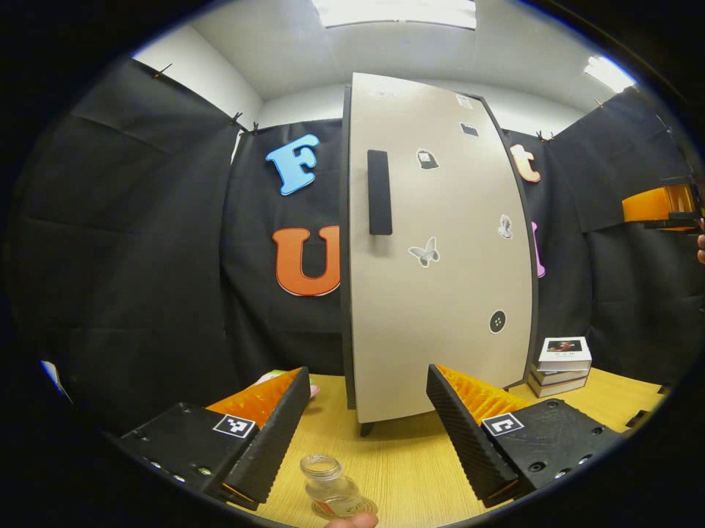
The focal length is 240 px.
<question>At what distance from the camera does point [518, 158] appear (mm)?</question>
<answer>806mm.</answer>
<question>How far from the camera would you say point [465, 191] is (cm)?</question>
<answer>37.2cm.</answer>
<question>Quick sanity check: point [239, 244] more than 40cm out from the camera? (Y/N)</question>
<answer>Y.</answer>
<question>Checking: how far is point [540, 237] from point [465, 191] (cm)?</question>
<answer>73.0cm.</answer>
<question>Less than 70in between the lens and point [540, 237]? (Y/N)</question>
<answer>Y.</answer>
